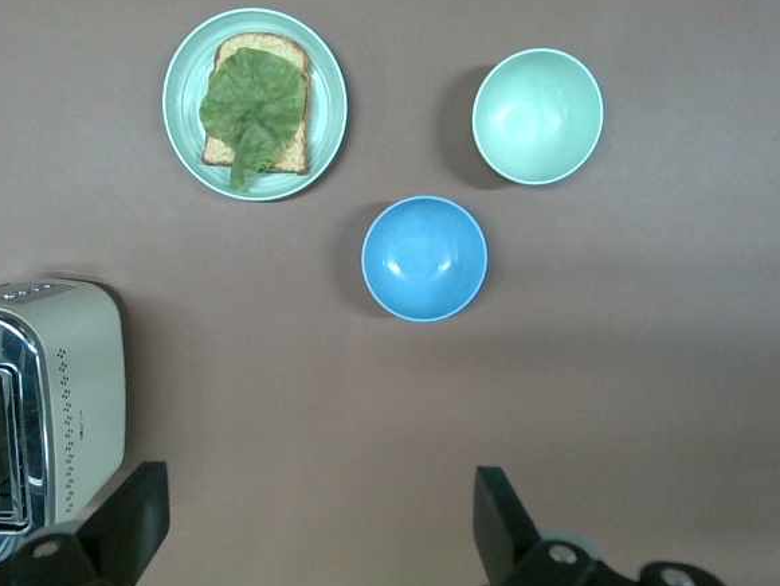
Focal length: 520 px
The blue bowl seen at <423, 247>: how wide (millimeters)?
Around 136 mm.
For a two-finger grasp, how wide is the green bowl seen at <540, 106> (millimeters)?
Around 134 mm.
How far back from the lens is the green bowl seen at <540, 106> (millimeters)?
Around 573 mm.
